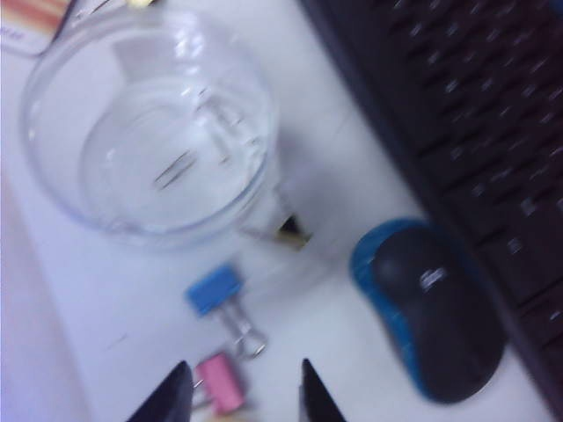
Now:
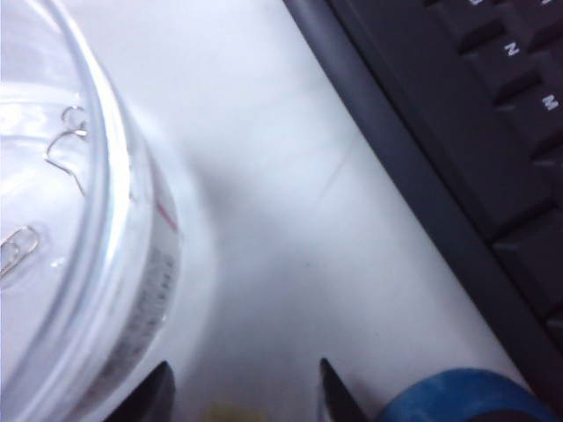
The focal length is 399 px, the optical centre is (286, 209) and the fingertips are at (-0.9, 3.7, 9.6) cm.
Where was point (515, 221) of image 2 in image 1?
[430, 147]
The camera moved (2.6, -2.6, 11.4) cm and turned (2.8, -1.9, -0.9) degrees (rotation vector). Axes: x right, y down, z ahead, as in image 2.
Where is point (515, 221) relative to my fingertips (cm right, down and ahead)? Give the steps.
In image 1: (430, 147)
Lens distortion: small
Without the rotation = (430, 147) rotated by (-2.8, 1.9, 0.9) degrees = (445, 169)
Parallax in x = 445 - 515 = -70 px
Pixels from centre = 445 - 286 = 159 px
Depth = (focal length * move right - pixels from centre * move ahead) / parallax = (399 * 2.6 - 159 * 11.4) / (-70) = (1037.4 - 1812.6) / (-70) = -775.2 / (-70) = 11.1 cm
Right of the camera = (x - centre x) * depth / focal length = (515 - 286) * 11.1 / 399 = 6.4 cm
Down from the camera = (y - centre y) * depth / focal length = (221 - 209) * 11.1 / 399 = 0.3 cm
From the fingertips = (right, down, depth) - fingertips = (6.4, 0.3, 11.1) - (-0.9, 3.7, 9.6) = (7.3, -3.4, 1.5) cm
Is that point where the fingertips would close? no
